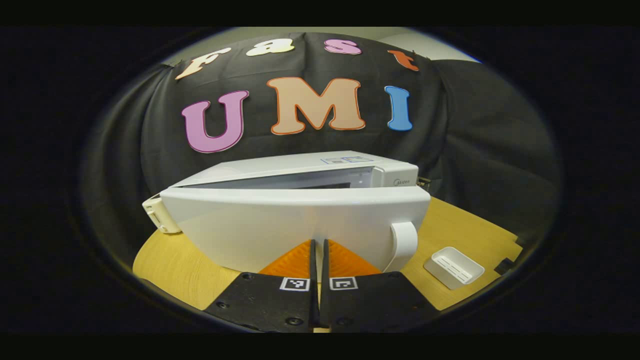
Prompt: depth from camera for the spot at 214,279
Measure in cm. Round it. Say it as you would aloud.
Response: Twenty-two centimetres

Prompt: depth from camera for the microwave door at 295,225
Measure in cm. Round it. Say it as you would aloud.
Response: Fourteen centimetres

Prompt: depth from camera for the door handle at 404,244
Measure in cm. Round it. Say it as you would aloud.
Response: Thirteen centimetres

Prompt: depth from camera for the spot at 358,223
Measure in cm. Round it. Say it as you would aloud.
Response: Fourteen centimetres

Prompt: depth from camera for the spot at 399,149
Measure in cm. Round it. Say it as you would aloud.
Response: Sixty-four centimetres

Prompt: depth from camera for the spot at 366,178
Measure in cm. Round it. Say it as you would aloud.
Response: Twenty-four centimetres

